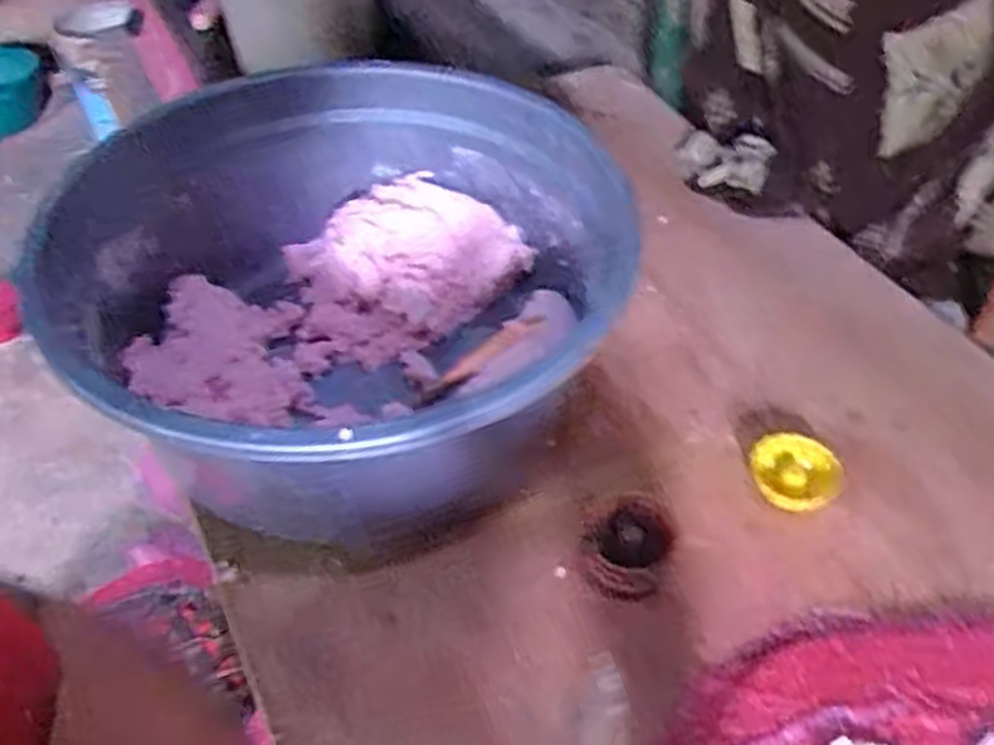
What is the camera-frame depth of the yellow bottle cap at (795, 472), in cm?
64.6
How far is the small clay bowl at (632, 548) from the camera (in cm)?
58.9
